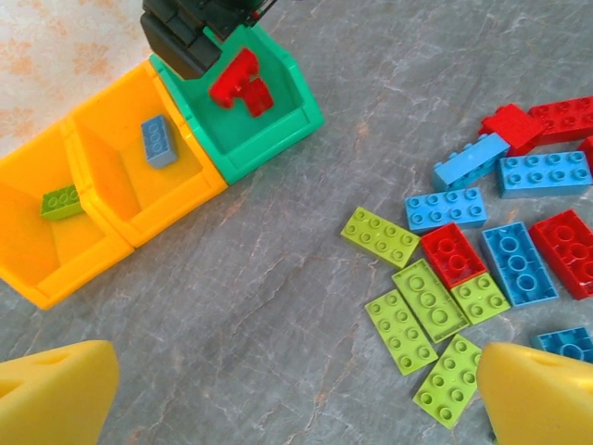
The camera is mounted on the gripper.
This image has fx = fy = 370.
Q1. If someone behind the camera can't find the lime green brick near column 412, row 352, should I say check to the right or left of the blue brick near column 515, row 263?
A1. Left

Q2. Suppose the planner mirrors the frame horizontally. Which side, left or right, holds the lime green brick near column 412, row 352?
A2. Left

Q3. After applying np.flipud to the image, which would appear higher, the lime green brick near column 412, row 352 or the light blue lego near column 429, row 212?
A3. The lime green brick

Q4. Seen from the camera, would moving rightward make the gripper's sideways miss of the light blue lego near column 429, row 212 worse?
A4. No

